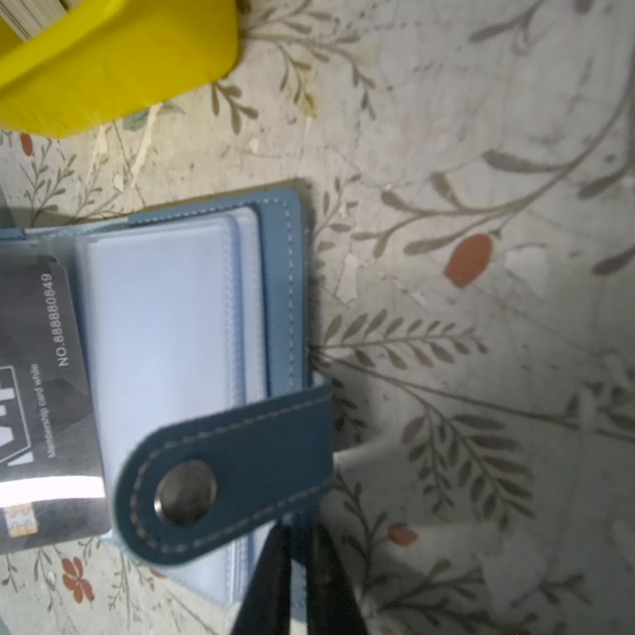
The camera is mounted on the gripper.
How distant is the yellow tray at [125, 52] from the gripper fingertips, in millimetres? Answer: The gap is 112 mm.
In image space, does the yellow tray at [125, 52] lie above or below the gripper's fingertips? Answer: The yellow tray at [125, 52] appears above the gripper's fingertips in the frame.
